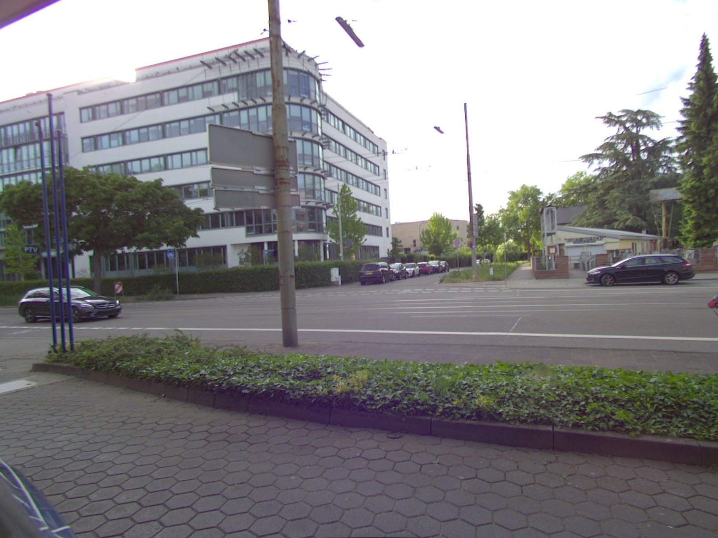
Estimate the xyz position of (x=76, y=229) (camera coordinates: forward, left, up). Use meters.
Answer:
(31.62, 19.34, 2.67)

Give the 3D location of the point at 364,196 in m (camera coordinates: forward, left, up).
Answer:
(63.28, -0.74, 9.97)

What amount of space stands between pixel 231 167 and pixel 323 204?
115 feet

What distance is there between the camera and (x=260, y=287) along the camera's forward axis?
32.6 meters

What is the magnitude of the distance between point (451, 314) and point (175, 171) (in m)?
39.2

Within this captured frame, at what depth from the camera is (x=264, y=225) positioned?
1650 inches

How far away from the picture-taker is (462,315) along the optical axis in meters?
13.5

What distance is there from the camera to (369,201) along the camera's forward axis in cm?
6542

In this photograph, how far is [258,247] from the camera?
42763mm

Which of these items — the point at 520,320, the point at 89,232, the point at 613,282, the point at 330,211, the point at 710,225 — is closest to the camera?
the point at 520,320

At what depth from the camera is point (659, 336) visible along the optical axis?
8788 millimetres

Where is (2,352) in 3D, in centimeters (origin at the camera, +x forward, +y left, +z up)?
(1180, 905, -207)

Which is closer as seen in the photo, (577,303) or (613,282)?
(577,303)

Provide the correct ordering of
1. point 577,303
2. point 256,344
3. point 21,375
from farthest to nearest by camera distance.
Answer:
1. point 577,303
2. point 256,344
3. point 21,375

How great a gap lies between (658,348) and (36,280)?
55842mm

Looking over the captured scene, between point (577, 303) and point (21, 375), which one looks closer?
point (21, 375)

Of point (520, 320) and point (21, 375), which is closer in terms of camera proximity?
point (21, 375)

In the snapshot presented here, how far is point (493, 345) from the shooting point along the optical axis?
29.7 ft

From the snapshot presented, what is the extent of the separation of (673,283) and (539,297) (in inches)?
360

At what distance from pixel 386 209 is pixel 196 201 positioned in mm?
35577

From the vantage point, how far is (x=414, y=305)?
17509mm

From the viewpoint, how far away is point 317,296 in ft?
89.5

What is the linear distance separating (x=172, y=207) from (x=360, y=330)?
2527cm
